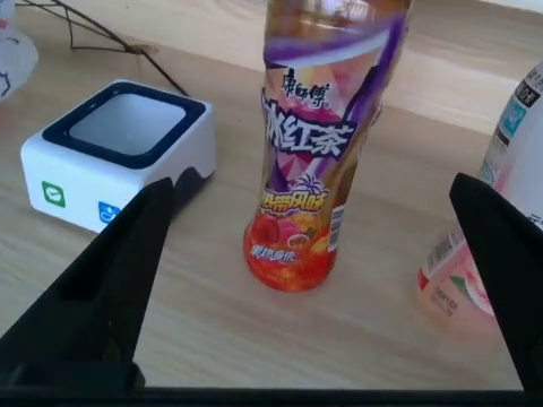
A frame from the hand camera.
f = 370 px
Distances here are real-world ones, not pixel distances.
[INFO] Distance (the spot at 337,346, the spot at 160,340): 10.9 centimetres.
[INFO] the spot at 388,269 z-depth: 28.4 centimetres.
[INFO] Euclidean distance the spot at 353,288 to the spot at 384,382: 6.7 centimetres.
